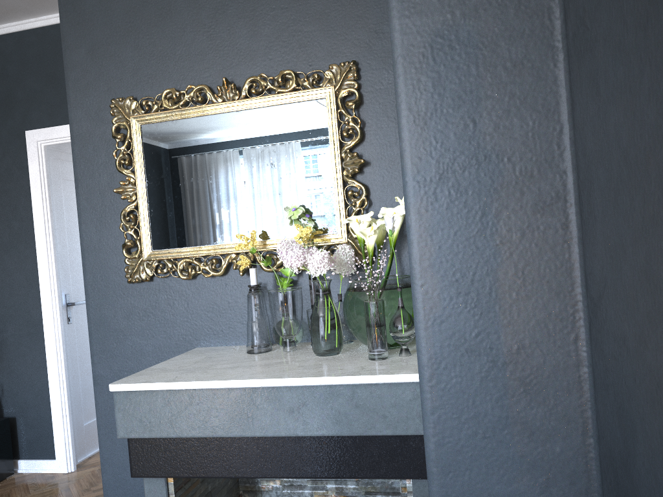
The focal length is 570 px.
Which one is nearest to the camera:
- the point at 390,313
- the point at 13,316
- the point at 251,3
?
the point at 390,313

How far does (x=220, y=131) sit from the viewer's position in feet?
7.51

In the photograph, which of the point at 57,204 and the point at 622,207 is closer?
the point at 622,207

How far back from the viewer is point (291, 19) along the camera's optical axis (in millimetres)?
2231

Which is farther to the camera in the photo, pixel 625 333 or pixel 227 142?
pixel 227 142

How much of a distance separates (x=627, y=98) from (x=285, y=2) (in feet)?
6.02

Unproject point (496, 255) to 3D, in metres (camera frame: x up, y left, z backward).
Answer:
(0.00, -0.30, -1.03)

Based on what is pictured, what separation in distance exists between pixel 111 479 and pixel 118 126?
1.50 meters

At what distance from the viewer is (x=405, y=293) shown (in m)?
1.88

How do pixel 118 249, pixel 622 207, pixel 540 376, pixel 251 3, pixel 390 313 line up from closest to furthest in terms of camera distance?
1. pixel 622 207
2. pixel 540 376
3. pixel 390 313
4. pixel 251 3
5. pixel 118 249

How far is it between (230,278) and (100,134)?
0.84m

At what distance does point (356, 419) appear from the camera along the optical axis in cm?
161

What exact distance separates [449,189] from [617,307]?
365 mm

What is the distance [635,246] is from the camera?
69cm

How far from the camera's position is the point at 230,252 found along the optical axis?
2279 millimetres

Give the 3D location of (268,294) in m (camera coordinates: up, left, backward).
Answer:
(-0.13, 0.23, -2.08)

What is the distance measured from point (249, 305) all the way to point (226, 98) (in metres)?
0.83

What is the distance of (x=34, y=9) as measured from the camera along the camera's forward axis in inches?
143

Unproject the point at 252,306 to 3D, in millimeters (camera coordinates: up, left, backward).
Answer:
(-178, 289, -2094)

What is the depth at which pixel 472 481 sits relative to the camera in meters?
1.05

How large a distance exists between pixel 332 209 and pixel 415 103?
116cm

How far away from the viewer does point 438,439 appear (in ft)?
3.50
